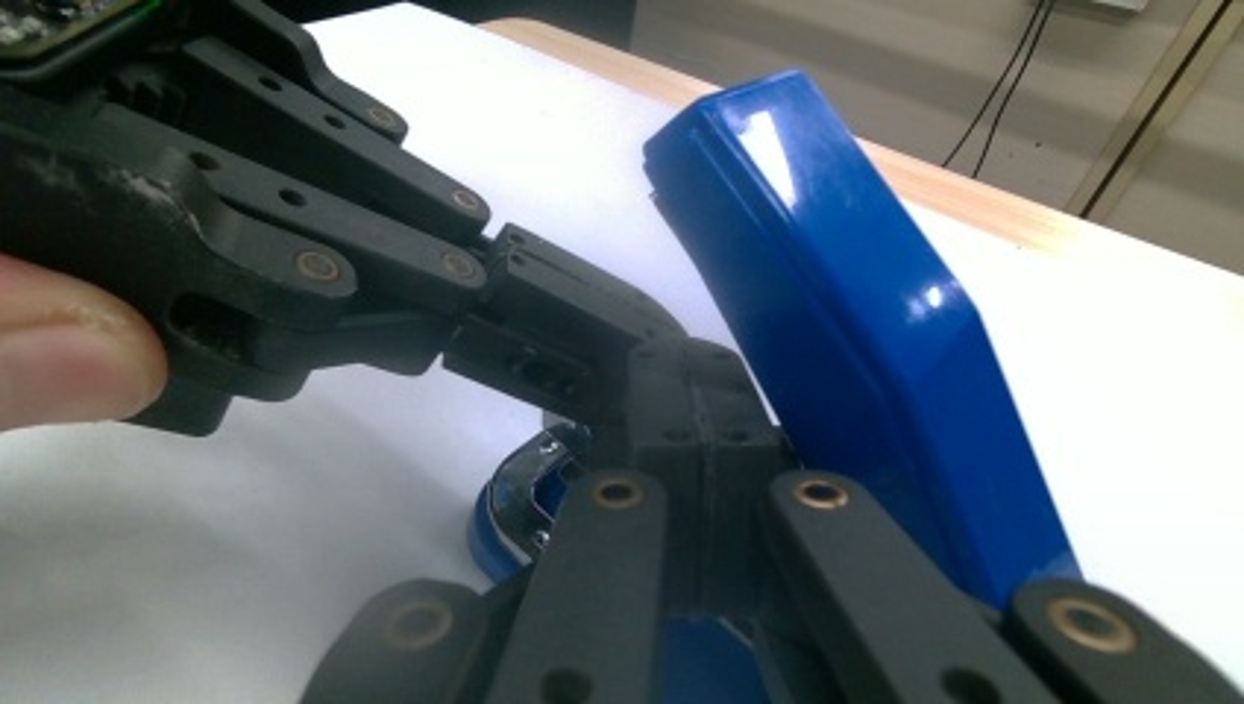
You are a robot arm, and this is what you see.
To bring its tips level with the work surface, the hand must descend 1.9 inches.
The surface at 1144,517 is 0.0 inches above the work surface.
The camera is 5.1 inches above the work surface.
